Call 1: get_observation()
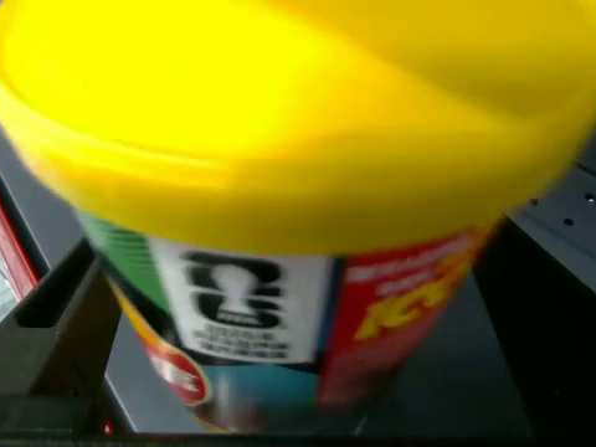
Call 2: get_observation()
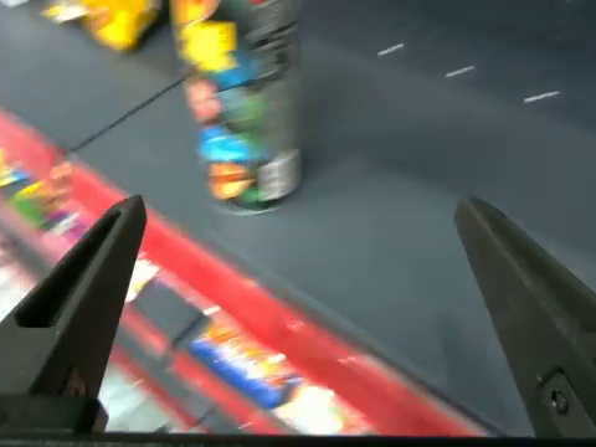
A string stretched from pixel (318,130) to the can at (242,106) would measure 153mm.
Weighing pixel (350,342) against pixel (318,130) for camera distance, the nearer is pixel (350,342).
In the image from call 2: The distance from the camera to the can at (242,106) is 218mm.
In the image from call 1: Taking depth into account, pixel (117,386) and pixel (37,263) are 112mm apart.
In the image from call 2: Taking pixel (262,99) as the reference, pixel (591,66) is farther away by 133mm.
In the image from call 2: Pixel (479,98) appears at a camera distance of 401mm.
